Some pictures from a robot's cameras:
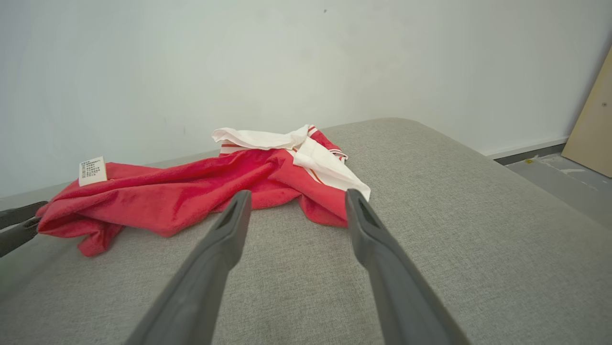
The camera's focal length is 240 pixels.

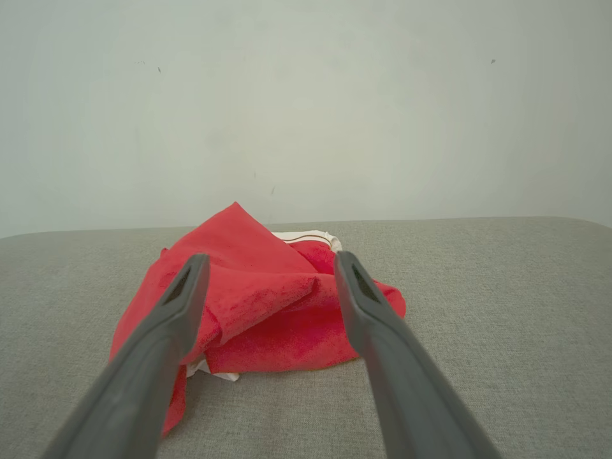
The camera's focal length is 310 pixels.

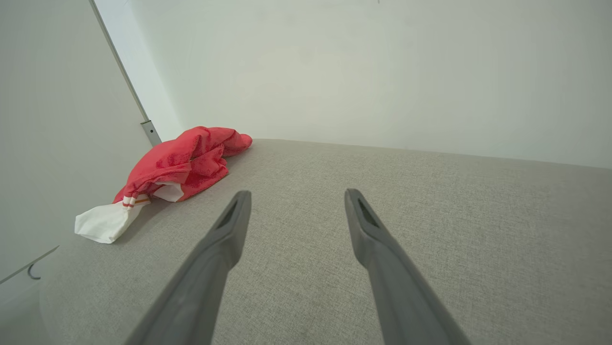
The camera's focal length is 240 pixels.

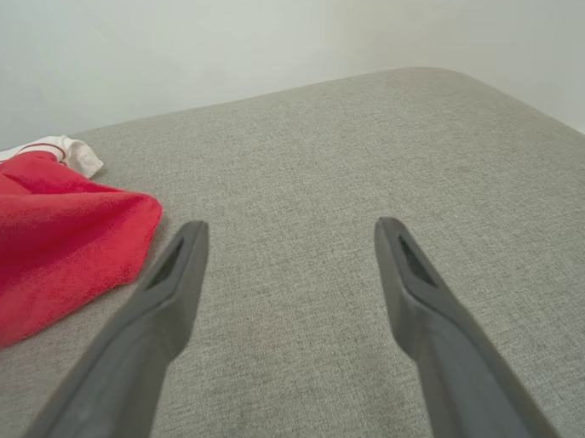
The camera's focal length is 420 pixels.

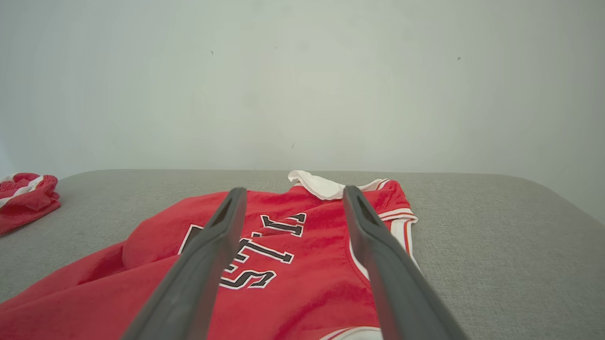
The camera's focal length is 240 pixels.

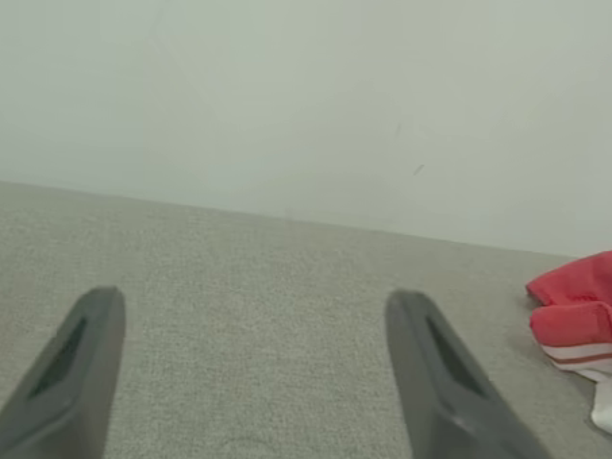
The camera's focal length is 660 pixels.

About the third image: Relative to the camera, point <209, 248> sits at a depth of 0.078m.
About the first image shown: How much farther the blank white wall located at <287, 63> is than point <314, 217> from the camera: 0.303m.
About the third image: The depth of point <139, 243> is 0.311m.
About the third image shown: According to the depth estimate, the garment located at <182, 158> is 0.339m from the camera.
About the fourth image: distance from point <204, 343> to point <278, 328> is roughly 0.033m
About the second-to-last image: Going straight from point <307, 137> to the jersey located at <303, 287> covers 0.476m.
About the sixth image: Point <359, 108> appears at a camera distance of 0.645m.
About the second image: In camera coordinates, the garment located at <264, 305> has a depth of 0.182m.
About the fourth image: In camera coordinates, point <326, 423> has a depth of 0.157m.
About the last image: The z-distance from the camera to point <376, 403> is 0.293m.
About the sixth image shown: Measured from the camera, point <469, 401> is 0.083m away.
